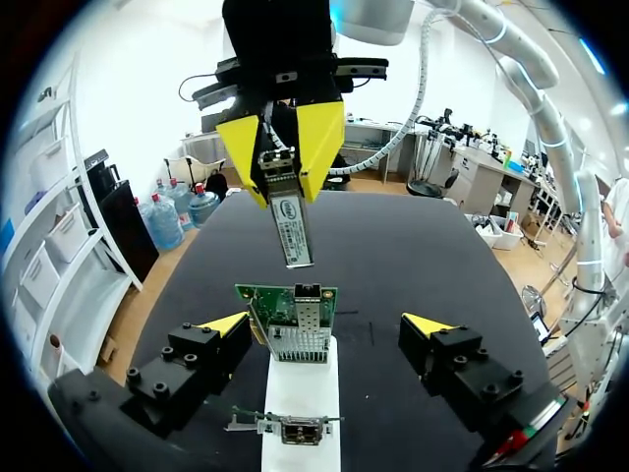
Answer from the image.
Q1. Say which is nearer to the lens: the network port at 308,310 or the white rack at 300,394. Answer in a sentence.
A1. The network port is closer to the camera.

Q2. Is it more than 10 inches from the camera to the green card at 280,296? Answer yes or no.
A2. No.

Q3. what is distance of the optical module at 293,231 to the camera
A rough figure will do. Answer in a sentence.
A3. The camera is 5 inches from the optical module at 293,231.

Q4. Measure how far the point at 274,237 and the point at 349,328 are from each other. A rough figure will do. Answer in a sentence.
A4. It's about 9 inches.

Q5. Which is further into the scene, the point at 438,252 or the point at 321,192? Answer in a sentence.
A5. The point at 321,192 is further.

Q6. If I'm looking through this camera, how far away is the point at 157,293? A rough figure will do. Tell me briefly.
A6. About 42 inches from the camera.

